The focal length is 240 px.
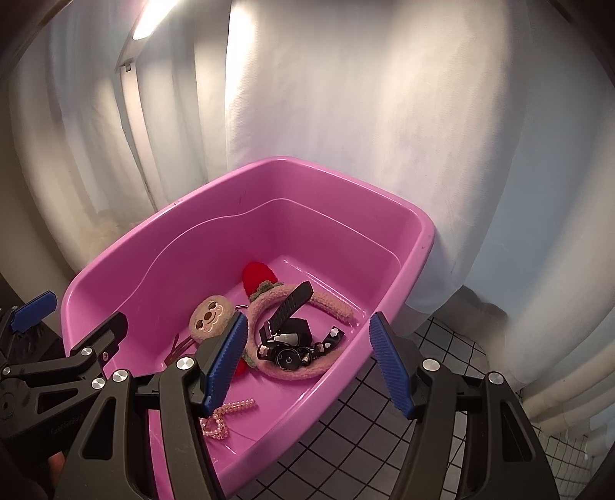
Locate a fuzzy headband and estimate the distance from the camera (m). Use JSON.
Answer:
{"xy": [327, 300], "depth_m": 0.333}

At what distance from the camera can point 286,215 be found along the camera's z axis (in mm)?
356

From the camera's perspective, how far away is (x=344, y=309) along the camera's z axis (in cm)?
32.8

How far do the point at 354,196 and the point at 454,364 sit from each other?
290mm

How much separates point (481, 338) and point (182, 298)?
463mm

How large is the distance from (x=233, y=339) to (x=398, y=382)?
0.221 feet

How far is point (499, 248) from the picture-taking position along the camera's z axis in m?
0.22

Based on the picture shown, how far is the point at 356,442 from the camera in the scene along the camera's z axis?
0.23 metres

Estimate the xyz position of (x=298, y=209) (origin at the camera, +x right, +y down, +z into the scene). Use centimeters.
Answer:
(-1.4, -7.7, 33.8)

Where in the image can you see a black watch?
(288, 319)

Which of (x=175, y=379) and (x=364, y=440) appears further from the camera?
(x=364, y=440)

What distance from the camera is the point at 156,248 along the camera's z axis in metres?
0.23

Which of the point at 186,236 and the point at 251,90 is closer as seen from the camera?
the point at 251,90

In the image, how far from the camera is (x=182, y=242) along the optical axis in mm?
260

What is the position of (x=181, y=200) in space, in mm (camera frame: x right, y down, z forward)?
(-147, -72, 239)

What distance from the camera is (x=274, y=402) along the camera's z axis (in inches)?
10.19

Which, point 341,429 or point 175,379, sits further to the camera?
point 341,429

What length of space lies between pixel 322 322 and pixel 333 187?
7.50 inches

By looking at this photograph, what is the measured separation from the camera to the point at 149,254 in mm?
228
